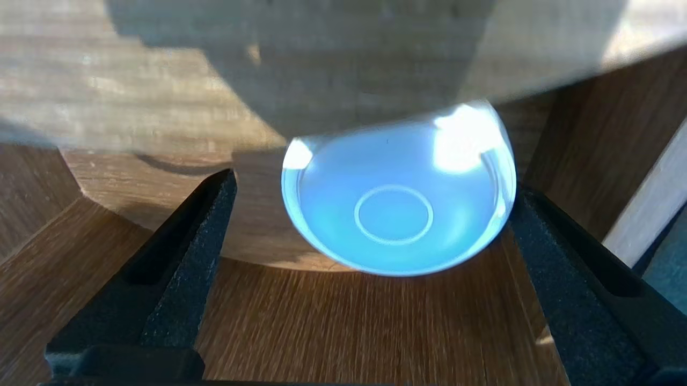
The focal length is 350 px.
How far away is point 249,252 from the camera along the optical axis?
0.228m

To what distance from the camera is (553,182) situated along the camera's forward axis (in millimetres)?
139

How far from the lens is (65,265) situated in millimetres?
189

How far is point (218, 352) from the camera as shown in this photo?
0.614 ft

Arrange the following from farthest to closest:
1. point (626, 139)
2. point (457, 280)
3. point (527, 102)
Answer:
point (457, 280), point (527, 102), point (626, 139)

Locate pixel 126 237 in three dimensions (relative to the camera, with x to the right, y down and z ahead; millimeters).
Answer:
(-135, 25, 217)

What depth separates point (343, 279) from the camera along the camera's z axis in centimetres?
22.0

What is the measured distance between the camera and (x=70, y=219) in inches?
8.06

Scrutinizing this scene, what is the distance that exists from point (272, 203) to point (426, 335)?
0.108 m

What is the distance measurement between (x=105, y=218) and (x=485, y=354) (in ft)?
0.747

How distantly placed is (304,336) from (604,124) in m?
0.168

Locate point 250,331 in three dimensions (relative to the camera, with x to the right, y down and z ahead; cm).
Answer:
(-5.3, 7.6, 19.7)

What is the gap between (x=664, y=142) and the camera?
8.8 cm

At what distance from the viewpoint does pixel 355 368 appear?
173 millimetres

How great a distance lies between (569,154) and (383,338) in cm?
12.1

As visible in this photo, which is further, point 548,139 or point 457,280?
point 457,280

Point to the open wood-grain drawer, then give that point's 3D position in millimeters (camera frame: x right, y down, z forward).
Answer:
(349, 322), at (3, 70, 195)

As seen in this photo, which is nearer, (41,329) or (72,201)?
(41,329)
